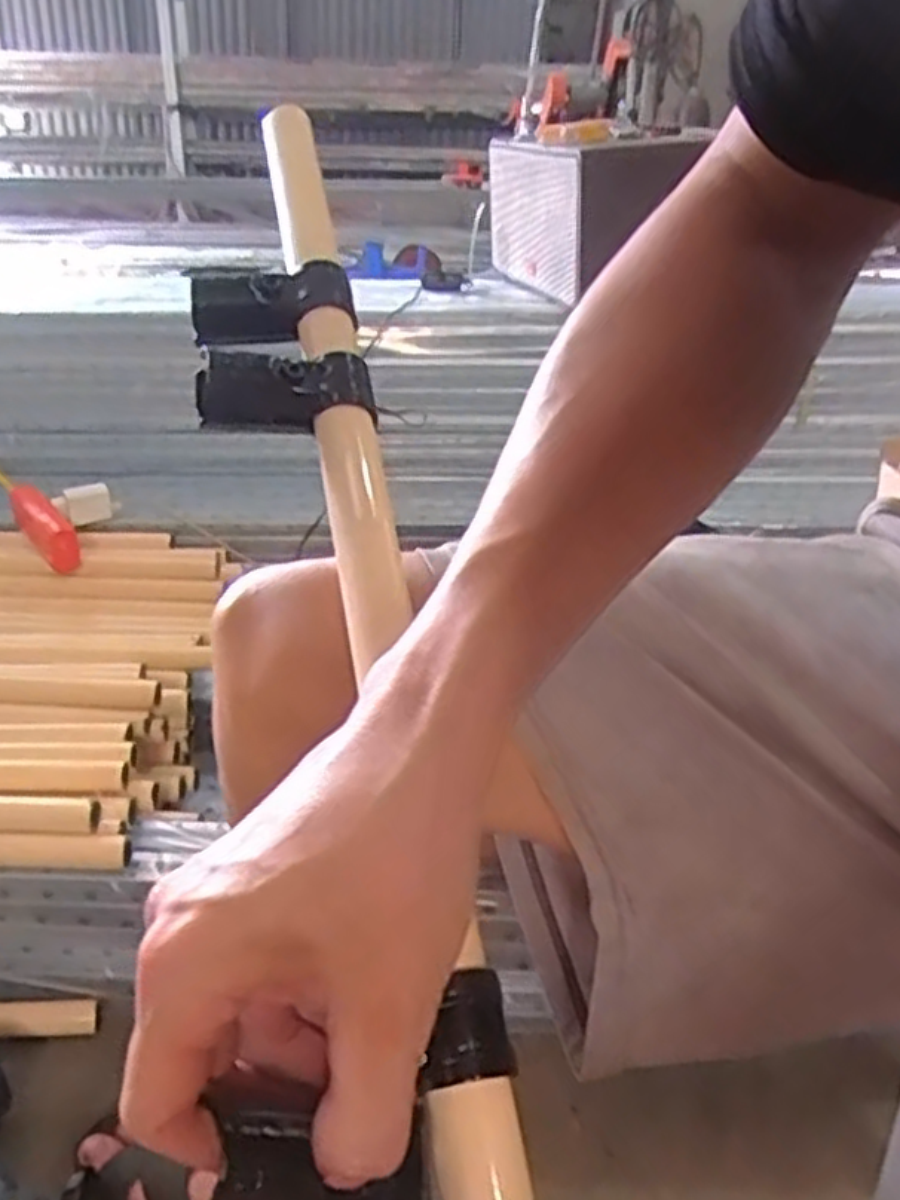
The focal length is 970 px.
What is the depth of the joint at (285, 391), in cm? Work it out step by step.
Endpoints: (195, 391), (374, 393)
True span ~ 8.3 cm
Span in the image = sqrt((374 - 195)**2 + (393 - 391)**2) = 179 px
Distance from the camera = focal length * true span / span in the image = 970 * 8.3 / 179 = 45.0 cm
